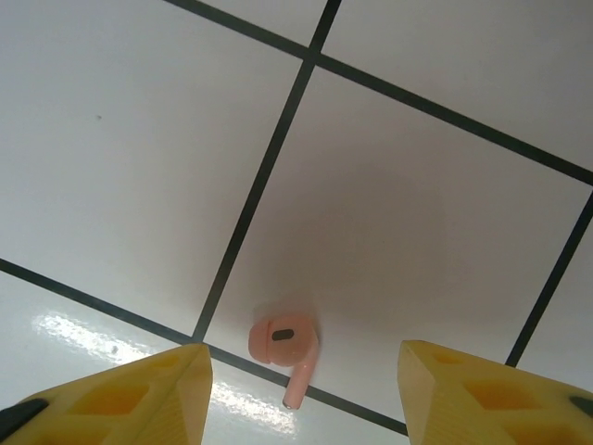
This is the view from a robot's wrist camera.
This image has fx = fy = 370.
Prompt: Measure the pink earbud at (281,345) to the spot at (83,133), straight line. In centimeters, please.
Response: ~9.1 centimeters

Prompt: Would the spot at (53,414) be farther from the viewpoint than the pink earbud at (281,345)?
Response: no

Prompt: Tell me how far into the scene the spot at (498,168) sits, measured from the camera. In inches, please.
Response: ~4.5 inches

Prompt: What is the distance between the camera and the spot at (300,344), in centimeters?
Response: ~10.8 centimeters

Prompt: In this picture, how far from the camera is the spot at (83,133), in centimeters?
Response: ~11.5 centimeters

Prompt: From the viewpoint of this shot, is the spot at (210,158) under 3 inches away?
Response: no

